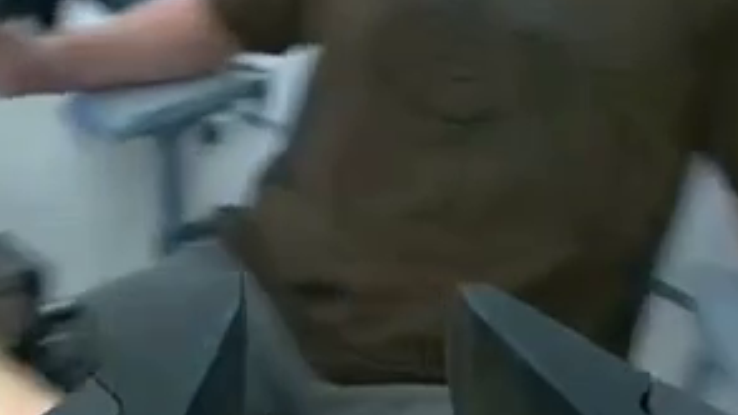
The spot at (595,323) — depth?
64.0 cm, roughly.
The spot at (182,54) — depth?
72.9 cm, roughly.
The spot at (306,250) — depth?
67.8 cm, roughly.
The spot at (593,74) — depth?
56.5 cm, roughly.
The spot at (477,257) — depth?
62.0 cm, roughly.
